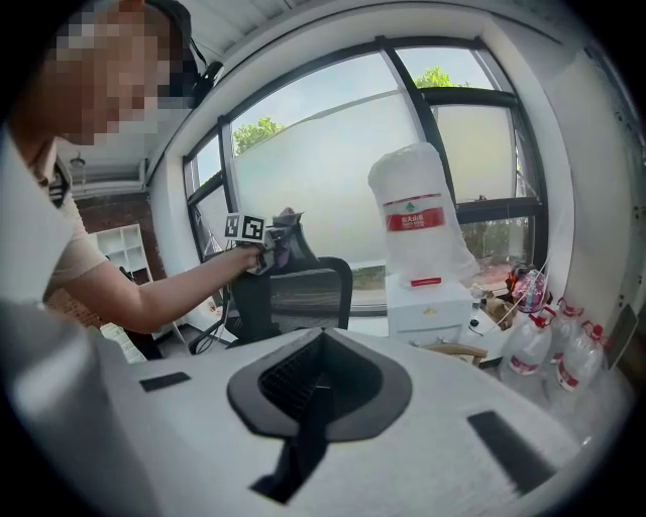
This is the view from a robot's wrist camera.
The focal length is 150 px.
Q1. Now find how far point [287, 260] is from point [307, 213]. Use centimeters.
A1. I get 76.4cm.

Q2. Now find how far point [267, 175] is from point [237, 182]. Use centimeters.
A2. I get 41.2cm.

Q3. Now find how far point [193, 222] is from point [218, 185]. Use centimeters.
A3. I get 75.0cm.

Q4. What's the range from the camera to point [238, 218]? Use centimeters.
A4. 30.9cm, roughly.

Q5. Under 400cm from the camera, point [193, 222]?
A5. yes

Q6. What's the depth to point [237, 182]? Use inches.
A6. Around 53.6in.

